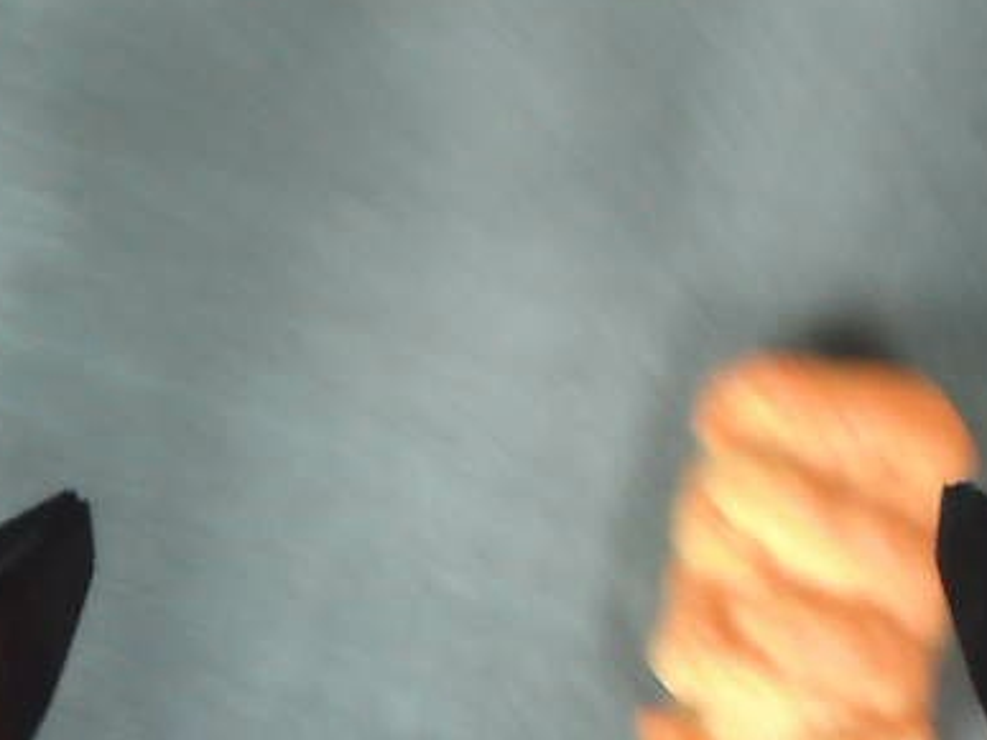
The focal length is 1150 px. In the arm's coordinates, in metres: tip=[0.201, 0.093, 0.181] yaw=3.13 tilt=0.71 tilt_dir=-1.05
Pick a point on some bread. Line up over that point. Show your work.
Bread: pixel (812, 598)
Going straight down, the gripper lands at: (760, 525)
Error right in the picture ≈ 0.010 m
Error up in the picture ≈ -0.014 m
Picture right, in the arm's axes = (cos(yaw), sin(yaw)) = (cos(3.13), sin(3.13)) = (-1.000, 0.012)
Picture up, in the arm's axes = (-sin(yaw), cos(yaw)) = (-0.012, -1.000)
Move = error right × picture right + error up × picture up = 0.010 × (-1.000, 0.012) + (-0.014) × (-0.012, -1.000) = (-0.010, 0.014) m
New position = tip + move = (0.201, 0.093) + (-0.010, 0.014) = (0.191, 0.107) m
Length of the move = √((-0.010)² + 0.014²) = 0.017 m
Lined up to begin with (within 0.02 m)? 0.017 < 0.02, so yes
